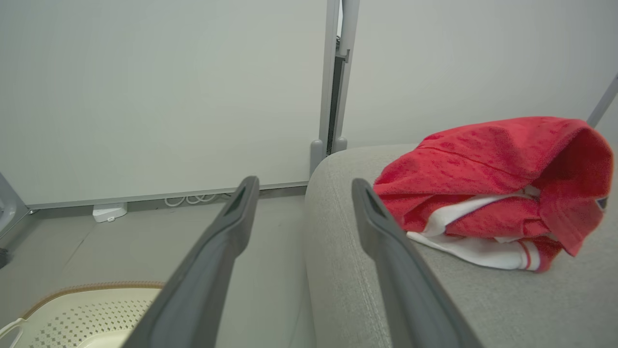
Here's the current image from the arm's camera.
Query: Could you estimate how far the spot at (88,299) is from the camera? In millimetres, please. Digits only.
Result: 427
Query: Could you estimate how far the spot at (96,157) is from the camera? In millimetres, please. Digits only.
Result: 653
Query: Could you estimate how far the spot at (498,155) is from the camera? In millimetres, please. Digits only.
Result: 220
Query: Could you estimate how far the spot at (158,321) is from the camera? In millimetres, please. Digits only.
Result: 52
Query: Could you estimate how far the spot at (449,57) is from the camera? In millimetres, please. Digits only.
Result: 670
